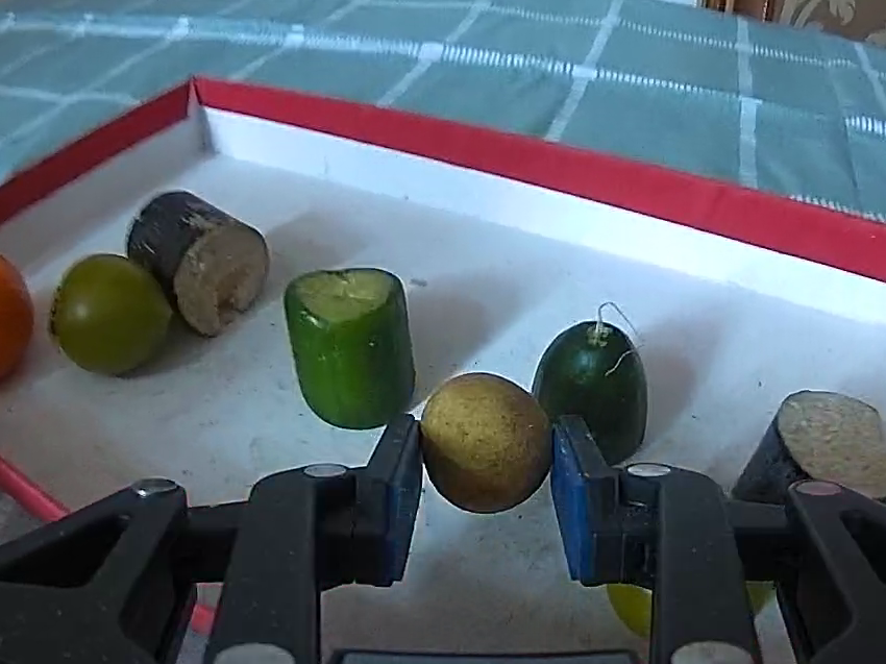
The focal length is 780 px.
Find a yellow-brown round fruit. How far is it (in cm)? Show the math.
Position in the image: (483, 426)
Edge pixels: (485, 373), (485, 512)
Span in the image = 512 − 373 = 139 px
Real span ≈ 2.5 cm
Distance from the camera = focal length × real span / span in the image = 780 × 2.5 / 139 = 14.0 cm
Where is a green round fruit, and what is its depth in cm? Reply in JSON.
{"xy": [113, 318], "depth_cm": 19.5}
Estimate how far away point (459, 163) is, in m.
0.28
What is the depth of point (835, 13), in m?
0.73
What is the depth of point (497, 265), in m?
0.26
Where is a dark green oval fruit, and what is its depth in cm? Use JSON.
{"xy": [587, 374], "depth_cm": 17.9}
